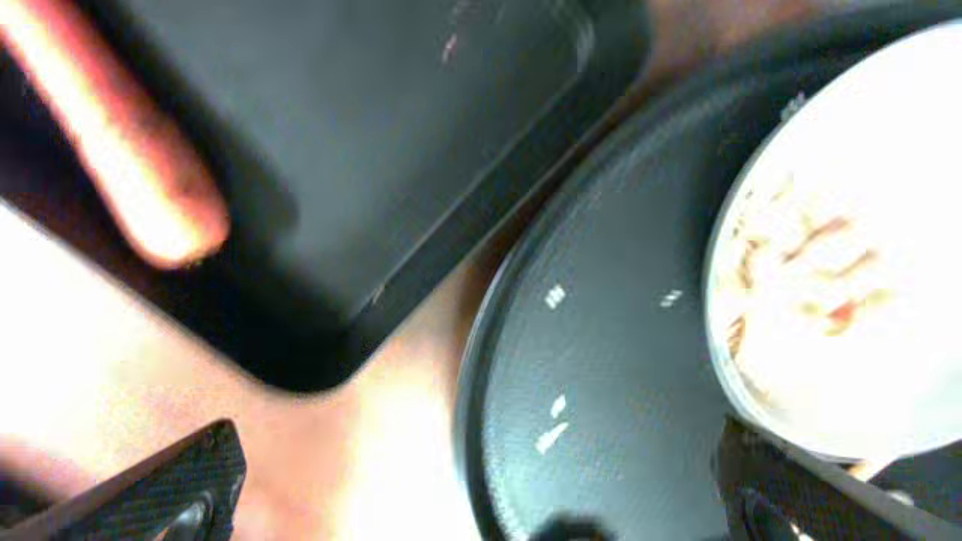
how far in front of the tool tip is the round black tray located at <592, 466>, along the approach Looks like 10.5 cm.
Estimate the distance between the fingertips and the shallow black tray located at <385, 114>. approx 14.1 cm
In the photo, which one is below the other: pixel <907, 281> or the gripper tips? The gripper tips appear below pixel <907, 281> in the photo.
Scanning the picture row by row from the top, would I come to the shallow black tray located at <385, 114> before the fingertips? Yes.
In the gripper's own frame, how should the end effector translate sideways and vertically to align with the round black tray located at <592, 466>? Move the gripper 5.6 cm to the right and 12.2 cm down.
